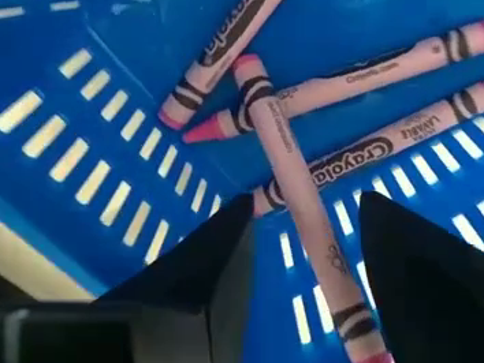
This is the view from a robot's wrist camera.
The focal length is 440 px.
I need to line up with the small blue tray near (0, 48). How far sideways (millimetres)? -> 65 millimeters left
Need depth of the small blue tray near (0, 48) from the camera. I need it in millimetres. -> 89 millimeters
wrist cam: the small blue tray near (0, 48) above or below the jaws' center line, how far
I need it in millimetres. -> 40 millimeters up
